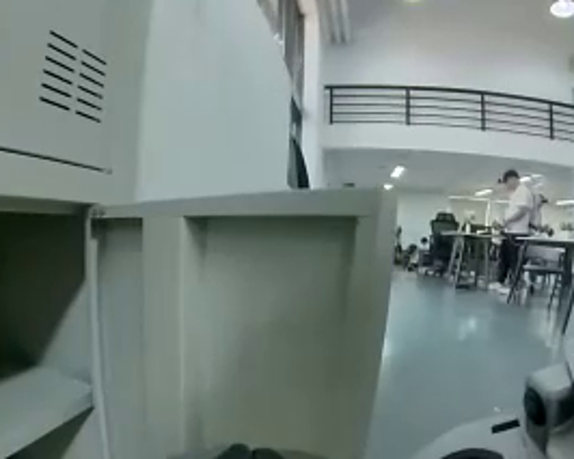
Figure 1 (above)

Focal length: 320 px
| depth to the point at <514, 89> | 5.43m |
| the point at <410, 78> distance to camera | 5.83m |
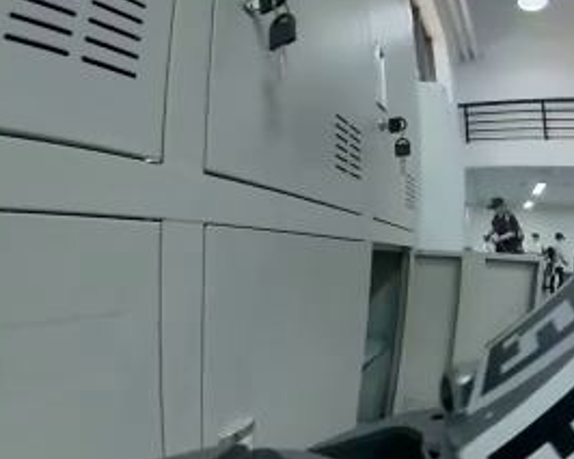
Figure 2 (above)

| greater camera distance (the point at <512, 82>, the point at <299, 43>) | The point at <512, 82> |
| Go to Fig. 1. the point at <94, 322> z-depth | 0.25m |
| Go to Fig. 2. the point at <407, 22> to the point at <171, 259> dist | 0.76m |
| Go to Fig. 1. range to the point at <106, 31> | 0.25m |
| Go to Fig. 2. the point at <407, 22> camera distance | 0.66m |
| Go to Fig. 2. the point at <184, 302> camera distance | 0.17m |
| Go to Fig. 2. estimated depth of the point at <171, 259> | 0.17m |
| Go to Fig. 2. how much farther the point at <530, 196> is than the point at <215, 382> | 5.21m |
